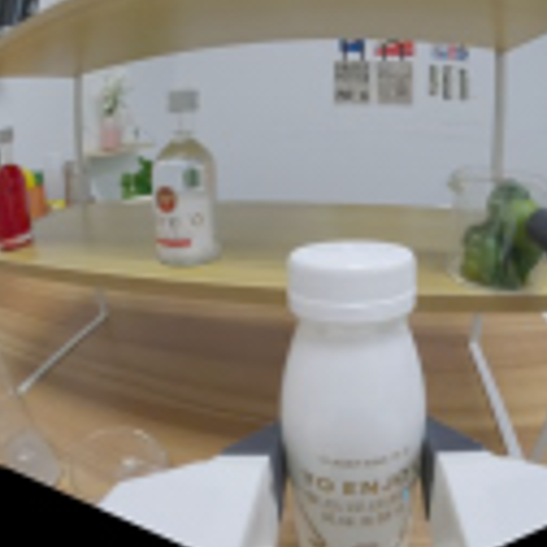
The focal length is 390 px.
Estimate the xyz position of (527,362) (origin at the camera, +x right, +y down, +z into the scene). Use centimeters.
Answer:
(26.8, 10.5, 33.8)

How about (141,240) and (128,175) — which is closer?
(141,240)

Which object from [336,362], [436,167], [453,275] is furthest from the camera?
[436,167]

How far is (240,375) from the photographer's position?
0.377m

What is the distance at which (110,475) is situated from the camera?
19.5cm

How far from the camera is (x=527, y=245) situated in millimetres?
148

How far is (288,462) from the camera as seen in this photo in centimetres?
11.1

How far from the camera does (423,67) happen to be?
162.3 centimetres

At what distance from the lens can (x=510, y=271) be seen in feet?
0.515

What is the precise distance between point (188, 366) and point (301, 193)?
1.754 m

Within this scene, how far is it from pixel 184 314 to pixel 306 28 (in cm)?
37.6

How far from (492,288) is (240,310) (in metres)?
0.377

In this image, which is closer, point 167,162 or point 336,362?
point 336,362

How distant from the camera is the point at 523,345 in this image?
1.204ft

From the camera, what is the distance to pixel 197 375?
378 mm

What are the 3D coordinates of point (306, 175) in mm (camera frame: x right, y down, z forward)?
(167, -527, 2002)

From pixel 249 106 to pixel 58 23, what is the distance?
6.257 feet

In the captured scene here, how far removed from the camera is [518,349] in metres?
0.363

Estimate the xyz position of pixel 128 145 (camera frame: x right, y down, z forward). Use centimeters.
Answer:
(-64.9, -52.7, 149.1)

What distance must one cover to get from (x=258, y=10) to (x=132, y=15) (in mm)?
87

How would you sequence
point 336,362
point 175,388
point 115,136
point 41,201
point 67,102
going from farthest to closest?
point 115,136 → point 67,102 → point 41,201 → point 175,388 → point 336,362

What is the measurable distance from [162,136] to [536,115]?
2.074 meters

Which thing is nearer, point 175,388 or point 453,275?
point 453,275
